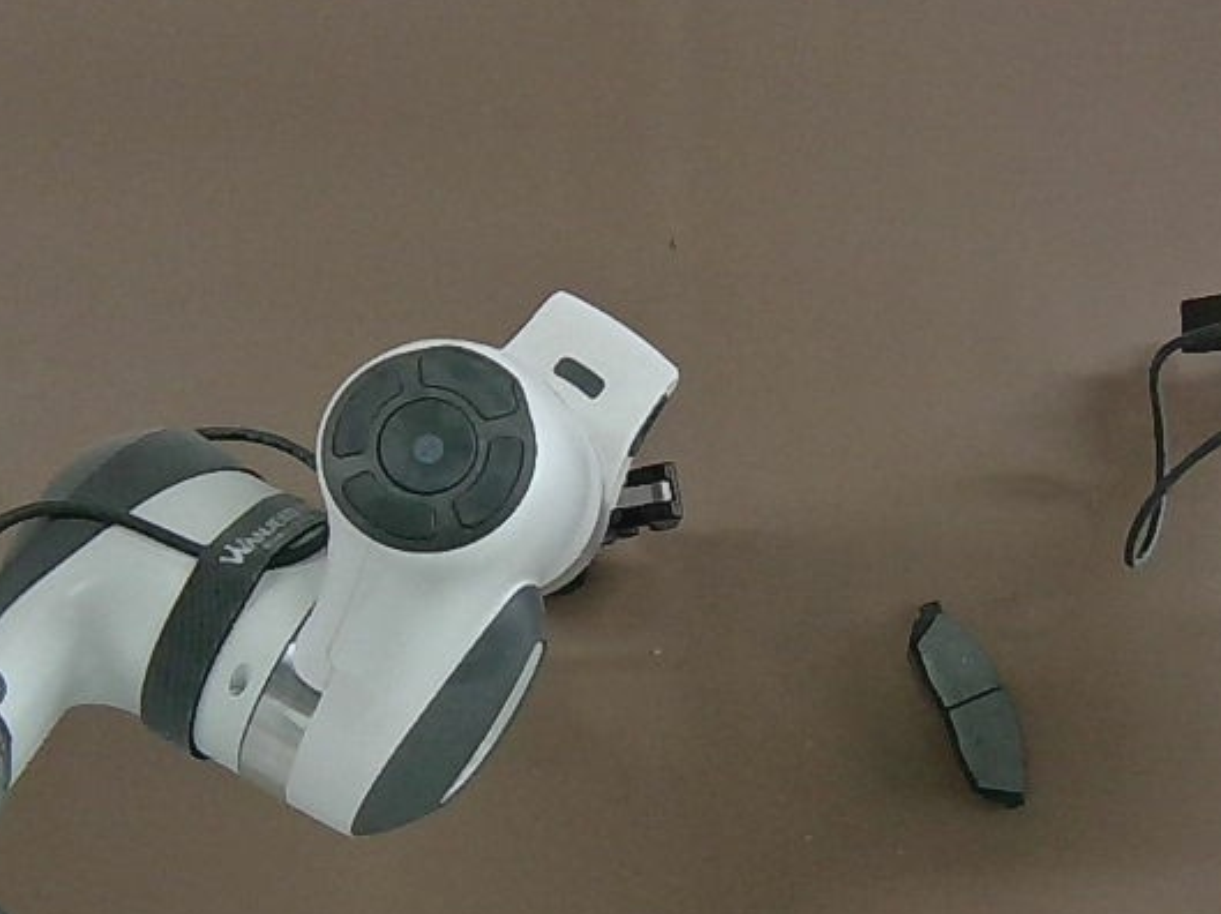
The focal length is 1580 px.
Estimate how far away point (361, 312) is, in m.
0.896
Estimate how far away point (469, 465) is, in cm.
51.4
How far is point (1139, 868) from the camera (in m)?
0.858
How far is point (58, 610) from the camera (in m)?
0.532
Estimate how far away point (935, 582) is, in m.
0.884
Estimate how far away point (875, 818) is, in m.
0.859
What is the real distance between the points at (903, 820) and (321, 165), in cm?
49.3
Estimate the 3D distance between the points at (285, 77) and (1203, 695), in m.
0.628
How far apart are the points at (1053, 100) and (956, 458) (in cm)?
22.2
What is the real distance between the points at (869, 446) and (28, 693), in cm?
50.4
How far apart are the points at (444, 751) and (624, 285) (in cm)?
41.2
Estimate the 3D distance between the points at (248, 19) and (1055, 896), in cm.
67.7
